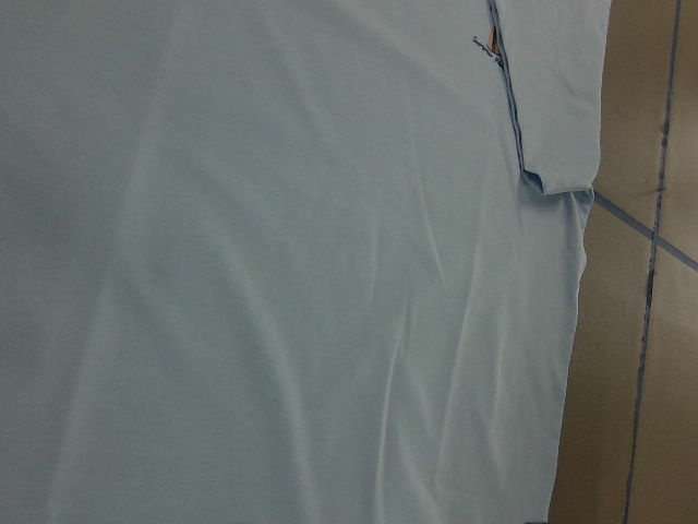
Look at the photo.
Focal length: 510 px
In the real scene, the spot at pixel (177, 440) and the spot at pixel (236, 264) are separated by 3.4 in, point to point.
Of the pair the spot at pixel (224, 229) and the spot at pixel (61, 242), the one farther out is the spot at pixel (224, 229).
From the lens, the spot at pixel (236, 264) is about 10.0 in away.
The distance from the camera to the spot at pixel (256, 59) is 10.4 in.
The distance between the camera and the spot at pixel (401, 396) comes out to 12.6 in.
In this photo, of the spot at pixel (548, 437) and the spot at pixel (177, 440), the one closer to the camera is the spot at pixel (177, 440).
